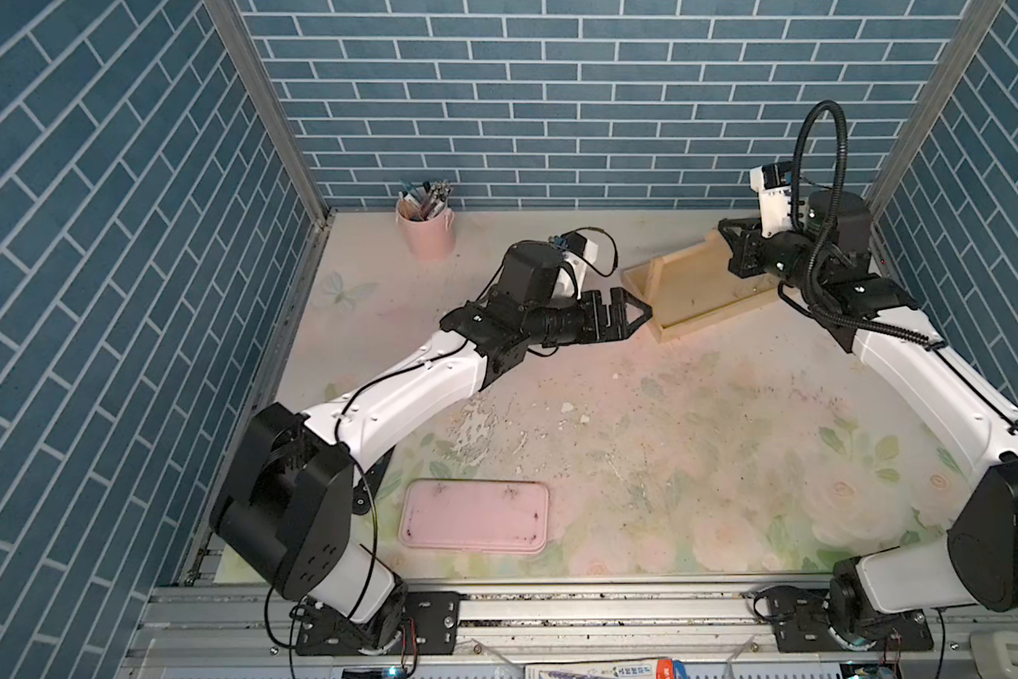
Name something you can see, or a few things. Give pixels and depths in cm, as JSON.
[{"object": "pens in cup", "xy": [415, 204], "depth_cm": 110.2}, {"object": "pink pen holder cup", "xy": [431, 239], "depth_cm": 111.3}]
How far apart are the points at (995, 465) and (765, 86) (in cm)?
76.1
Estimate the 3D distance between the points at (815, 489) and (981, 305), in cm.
41.0
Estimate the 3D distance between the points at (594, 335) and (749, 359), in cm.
41.9
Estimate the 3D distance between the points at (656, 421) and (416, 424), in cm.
50.2
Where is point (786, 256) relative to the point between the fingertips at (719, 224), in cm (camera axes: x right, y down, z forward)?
5.1, 4.7, -12.5
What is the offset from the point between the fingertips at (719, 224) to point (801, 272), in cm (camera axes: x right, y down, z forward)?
6.1, 6.5, -14.4
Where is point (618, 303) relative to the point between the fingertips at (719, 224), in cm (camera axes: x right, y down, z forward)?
-15.3, 10.5, -11.8
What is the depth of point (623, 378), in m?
0.986
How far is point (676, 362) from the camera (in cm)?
100.6
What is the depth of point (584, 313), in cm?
73.1
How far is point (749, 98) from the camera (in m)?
1.058
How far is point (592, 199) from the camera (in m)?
1.259
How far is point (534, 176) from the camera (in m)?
1.205
